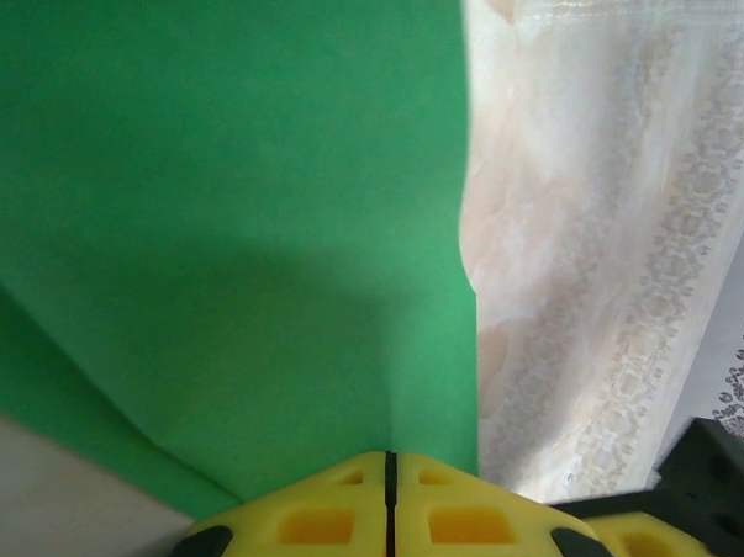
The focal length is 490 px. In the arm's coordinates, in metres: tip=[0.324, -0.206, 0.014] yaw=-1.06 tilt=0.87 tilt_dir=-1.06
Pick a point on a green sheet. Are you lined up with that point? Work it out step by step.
Green sheet: pixel (231, 175)
Spot straight below the gripper: (379, 469)
Gap right in the picture: about -0.024 m
Gap up in the picture: about 0.062 m
Picture right, in the arm's axes = (cos(yaw), sin(yaw)) = (cos(-1.06), sin(-1.06)) = (0.489, -0.872)
Picture up, in the arm's axes = (-sin(yaw), cos(yaw)) = (0.872, 0.489)
Move = gap right * picture right + gap up * picture up = -0.024 * (0.489, -0.872) + 0.062 * (0.872, 0.489) = (0.042, 0.051) m
New position = tip + move = (0.324, -0.206) + (0.042, 0.051) = (0.366, -0.155) m
Length of the move = sqrt(0.042^2 + 0.051^2) = 0.066 m
Lined up (within 0.02 m)? 0.066 >= 0.02, so no
